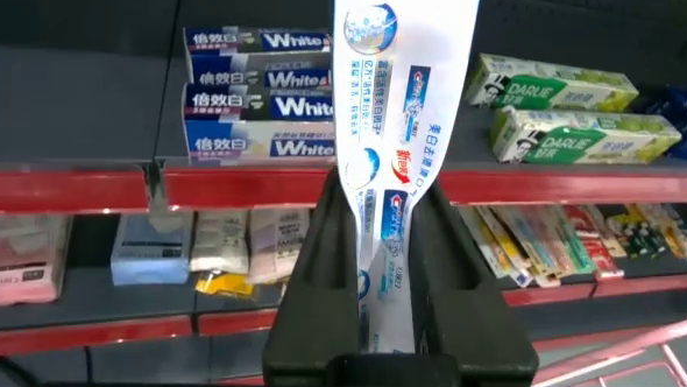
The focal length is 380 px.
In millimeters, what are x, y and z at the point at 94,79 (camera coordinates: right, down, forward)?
(-243, -111, 372)

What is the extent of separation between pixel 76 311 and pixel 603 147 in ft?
2.645

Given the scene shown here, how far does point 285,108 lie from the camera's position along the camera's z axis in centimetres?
31.5

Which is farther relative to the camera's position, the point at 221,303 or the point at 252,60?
the point at 221,303

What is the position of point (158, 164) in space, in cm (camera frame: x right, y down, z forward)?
(-16.0, -2.5, 33.1)

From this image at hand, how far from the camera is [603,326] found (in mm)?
1289

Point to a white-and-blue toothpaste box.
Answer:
(405,71)

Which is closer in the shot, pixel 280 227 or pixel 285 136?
pixel 285 136

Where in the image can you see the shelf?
(68, 188)

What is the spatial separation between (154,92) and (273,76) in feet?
0.390

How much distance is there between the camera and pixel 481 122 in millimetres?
463

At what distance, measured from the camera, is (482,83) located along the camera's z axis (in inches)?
18.23

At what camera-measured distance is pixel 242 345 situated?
1.022 metres

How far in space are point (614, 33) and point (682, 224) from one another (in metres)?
0.694

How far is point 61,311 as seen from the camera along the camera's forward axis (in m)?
0.629

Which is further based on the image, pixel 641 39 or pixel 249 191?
pixel 641 39

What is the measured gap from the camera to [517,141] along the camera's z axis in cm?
40.6

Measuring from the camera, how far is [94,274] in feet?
2.191

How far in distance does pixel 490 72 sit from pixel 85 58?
440mm
